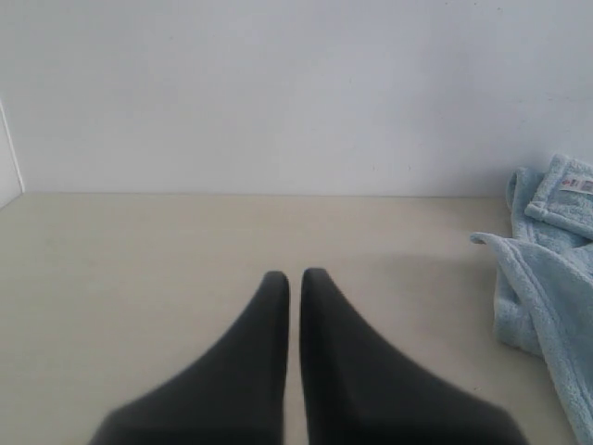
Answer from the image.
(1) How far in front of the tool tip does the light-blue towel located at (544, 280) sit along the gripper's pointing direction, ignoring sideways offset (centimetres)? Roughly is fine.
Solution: Around 24 cm.
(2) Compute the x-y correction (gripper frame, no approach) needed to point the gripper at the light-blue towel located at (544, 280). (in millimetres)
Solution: Right: 211 mm / down: 129 mm.
